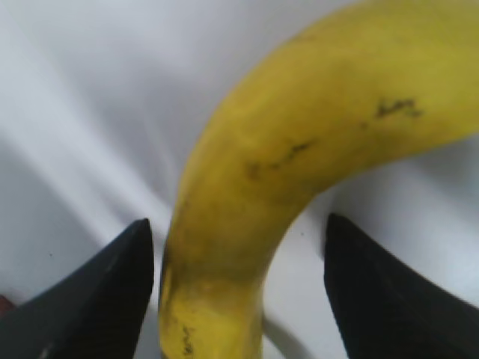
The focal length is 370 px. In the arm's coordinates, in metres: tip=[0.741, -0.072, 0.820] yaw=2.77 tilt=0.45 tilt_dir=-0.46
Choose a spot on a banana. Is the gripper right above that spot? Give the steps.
Banana: pixel (373, 87)
Where the gripper would land: (237, 241)
Error right in the image ~ 0.036 m
Error up in the image ~ 0.055 m
Image right, in the arm's axes = (cos(yaw), sin(yaw)) = (cos(2.77), sin(2.77)) = (-0.932, 0.363)
Image up, in the arm's axes = (-sin(yaw), cos(yaw)) = (-0.363, -0.932)
Move = error right * image right + error up * image up = 0.036 * (-0.932, 0.363) + 0.055 * (-0.363, -0.932) = (-0.054, -0.038) m
Target = tip + move = (0.741, -0.072) + (-0.054, -0.038) = (0.687, -0.110) m
Distance to move = sqrt((-0.054)**2 + (-0.038)**2) = 0.066 m
Lined up (within 0.02 m)? 0.066 >= 0.02, so no
